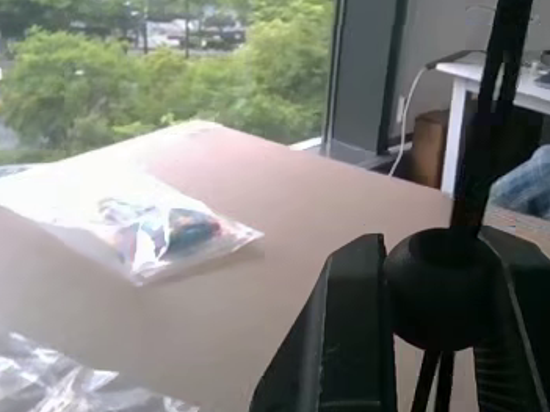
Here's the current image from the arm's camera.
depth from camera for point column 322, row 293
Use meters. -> approximately 0.083 m
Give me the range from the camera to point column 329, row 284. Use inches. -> approximately 3.3 in
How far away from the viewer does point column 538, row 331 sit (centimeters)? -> approximately 6.8 cm
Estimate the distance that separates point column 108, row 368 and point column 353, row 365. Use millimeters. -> approximately 315 mm
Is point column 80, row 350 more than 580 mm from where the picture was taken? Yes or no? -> no
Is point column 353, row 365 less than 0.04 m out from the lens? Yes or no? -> no
